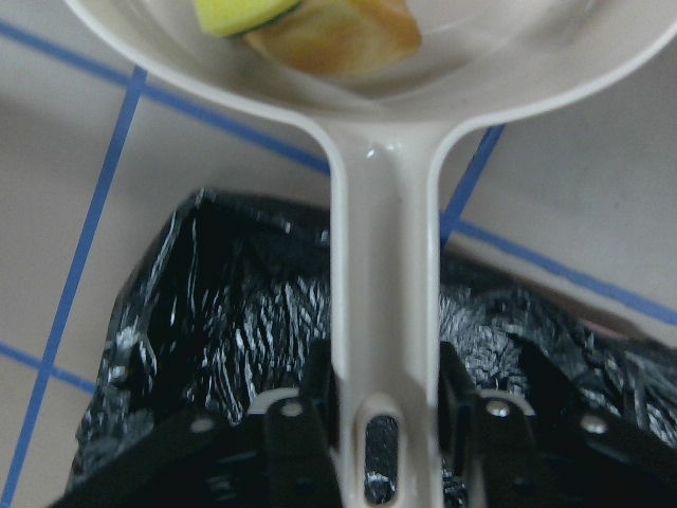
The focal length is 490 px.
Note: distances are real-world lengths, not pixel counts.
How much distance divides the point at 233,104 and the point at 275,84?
1.94 inches

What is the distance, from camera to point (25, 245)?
1.186 feet

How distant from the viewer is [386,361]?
14.2 centimetres

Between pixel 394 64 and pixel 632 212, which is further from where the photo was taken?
pixel 632 212

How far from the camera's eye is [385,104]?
179 mm

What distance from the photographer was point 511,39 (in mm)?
187

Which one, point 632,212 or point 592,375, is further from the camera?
point 632,212

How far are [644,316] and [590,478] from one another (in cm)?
29.0

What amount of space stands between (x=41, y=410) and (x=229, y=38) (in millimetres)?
336

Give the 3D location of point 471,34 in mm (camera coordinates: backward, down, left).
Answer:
(-191, -85, -50)

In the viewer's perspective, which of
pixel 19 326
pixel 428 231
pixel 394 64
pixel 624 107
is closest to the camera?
pixel 428 231

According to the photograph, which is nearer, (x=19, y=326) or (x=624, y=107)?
(x=624, y=107)

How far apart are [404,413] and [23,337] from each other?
1.134 ft

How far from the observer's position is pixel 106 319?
14.30 inches

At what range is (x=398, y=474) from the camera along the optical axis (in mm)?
141

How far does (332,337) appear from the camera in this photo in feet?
0.46

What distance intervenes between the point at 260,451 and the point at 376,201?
7.4 centimetres

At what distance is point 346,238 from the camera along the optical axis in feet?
0.45

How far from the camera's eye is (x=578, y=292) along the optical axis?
0.34 metres

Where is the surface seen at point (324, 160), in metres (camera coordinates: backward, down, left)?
(-0.342, -0.065, 0.013)

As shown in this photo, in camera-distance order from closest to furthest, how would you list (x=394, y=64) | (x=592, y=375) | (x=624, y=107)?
(x=394, y=64), (x=592, y=375), (x=624, y=107)

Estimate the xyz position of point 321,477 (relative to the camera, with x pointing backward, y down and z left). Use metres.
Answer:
(-0.087, 0.040, 0.004)

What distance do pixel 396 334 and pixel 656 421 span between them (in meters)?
0.24
